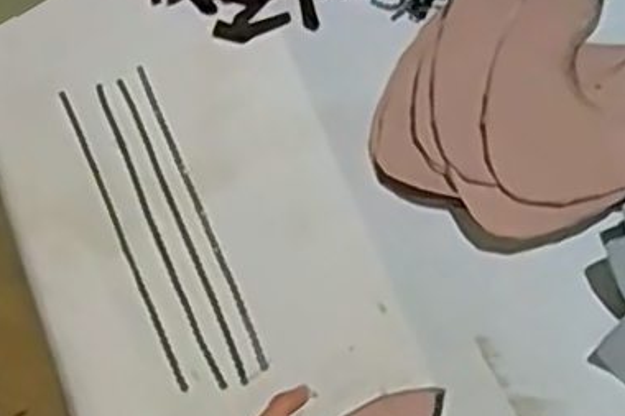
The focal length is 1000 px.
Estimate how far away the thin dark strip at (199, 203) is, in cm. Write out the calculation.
Edges: (140, 67), (266, 369)
Real size ≈ 22.5 cm
Apparent size = √((266 − 140)² + (369 − 67)²) = 327 px
Distance = focal length × real size / apparent size = 1000 × 22.5 / 327 = 68.8 cm
